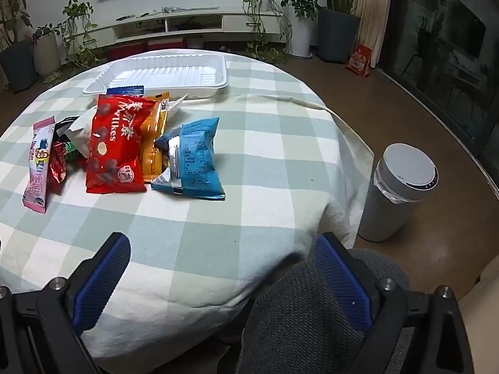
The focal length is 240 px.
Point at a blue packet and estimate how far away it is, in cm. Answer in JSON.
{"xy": [191, 174], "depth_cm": 22.4}
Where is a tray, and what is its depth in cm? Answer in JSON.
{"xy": [181, 71], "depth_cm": 48.5}
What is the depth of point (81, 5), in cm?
144.3
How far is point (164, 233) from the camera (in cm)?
20.9
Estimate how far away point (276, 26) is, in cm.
172.1
